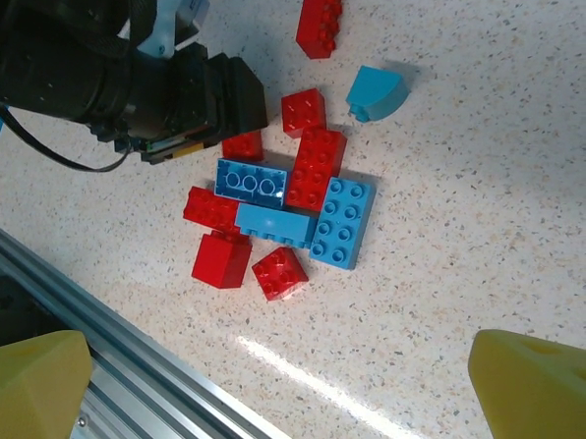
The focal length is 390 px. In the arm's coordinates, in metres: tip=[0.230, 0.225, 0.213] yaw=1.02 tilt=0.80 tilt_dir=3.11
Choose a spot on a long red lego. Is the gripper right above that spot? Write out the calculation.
Long red lego: pixel (319, 12)
Going straight down, the gripper lands at: (411, 309)
Offset right in the picture: about -0.045 m
Offset up in the picture: about 0.230 m
Picture right, in the arm's axes = (cos(yaw), sin(yaw)) = (cos(1.02), sin(1.02)) = (0.523, 0.852)
Picture up, in the arm's axes = (-sin(yaw), cos(yaw)) = (-0.852, 0.523)
Move = offset right * picture right + offset up * picture up = -0.045 * (0.523, 0.852) + 0.230 * (-0.852, 0.523) = (-0.219, 0.082) m
Goal = tip + move = (0.230, 0.225) + (-0.219, 0.082) = (0.011, 0.307) m
Length of the move = sqrt((-0.219)^2 + 0.082^2) = 0.234 m
Lined up (within 0.02 m)? 0.234 >= 0.02, so no
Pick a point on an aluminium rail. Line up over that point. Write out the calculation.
Aluminium rail: pixel (104, 341)
Going straight down, the gripper lands at: (411, 309)
Offset right in the picture: about -0.314 m
Offset up in the picture: about -0.037 m
Picture right, in the arm's axes = (cos(yaw), sin(yaw)) = (cos(1.02), sin(1.02)) = (0.523, 0.852)
Picture up, in the arm's axes = (-sin(yaw), cos(yaw)) = (-0.852, 0.523)
Move = offset right * picture right + offset up * picture up = -0.314 * (0.523, 0.852) + (-0.037) * (-0.852, 0.523) = (-0.133, -0.287) m
Goal = tip + move = (0.230, 0.225) + (-0.133, -0.287) = (0.097, -0.062) m
Length of the move = sqrt((-0.133)^2 + (-0.287)^2) = 0.316 m
Already lined up (within 0.02 m)? 0.316 >= 0.02, so no
